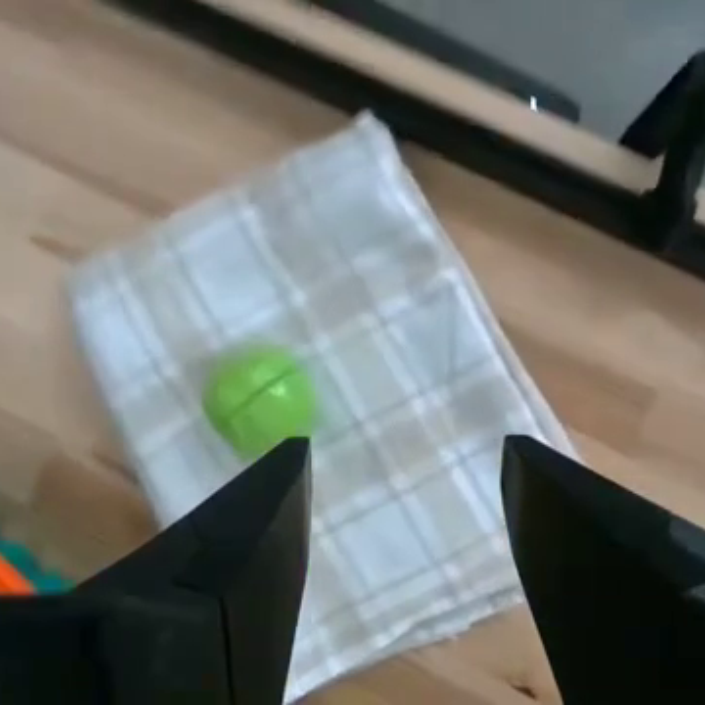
What distance is the round light-green toy fruit near (257, 398) from the robot's fingertips? -> 186 millimeters
Fingertips: closer than 500 millimeters to the white checked cloth near (310, 265)? -> Yes
